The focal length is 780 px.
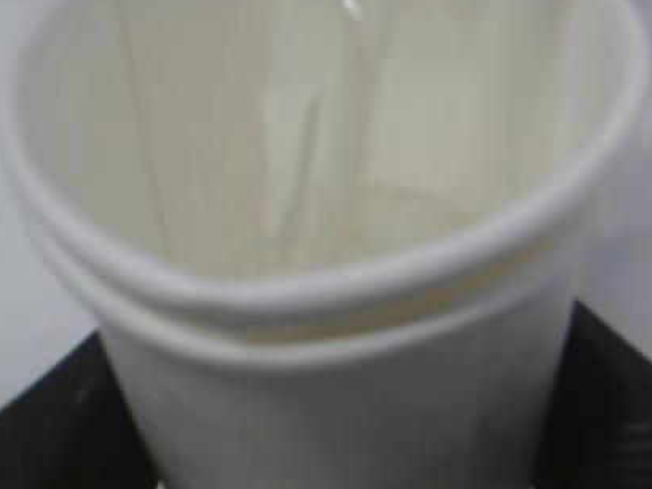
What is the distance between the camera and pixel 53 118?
8.6cm

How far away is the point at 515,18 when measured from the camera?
100 mm

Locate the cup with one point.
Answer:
[335,344]

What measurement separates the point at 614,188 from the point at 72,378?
0.162m

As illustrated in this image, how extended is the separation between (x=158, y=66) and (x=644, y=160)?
0.170 meters

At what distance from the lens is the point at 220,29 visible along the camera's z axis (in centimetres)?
10.9

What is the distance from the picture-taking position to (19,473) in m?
0.076

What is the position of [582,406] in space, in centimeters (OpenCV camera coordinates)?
(3.1, 1.9, 9.5)

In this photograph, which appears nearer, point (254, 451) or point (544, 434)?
point (254, 451)

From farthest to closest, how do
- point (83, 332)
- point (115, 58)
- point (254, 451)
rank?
point (83, 332) → point (115, 58) → point (254, 451)

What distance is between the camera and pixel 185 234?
120 mm

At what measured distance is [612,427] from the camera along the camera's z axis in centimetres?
8.7

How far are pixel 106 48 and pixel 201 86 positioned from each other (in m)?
0.018

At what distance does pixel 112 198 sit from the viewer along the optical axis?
10.0 cm

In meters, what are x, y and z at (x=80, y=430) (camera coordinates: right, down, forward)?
(-0.026, 0.019, 0.085)

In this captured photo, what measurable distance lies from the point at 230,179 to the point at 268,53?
2.1cm

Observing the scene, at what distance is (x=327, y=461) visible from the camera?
3.00 inches
